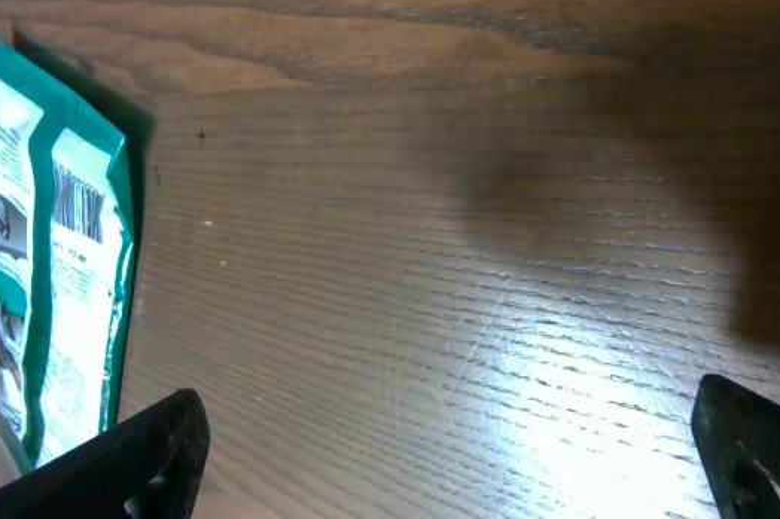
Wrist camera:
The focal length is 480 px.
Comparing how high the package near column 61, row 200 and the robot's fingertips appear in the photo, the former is higher.
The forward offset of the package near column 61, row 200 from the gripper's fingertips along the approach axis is 14.6 cm.
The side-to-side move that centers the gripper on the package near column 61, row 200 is 18.3 cm to the left.
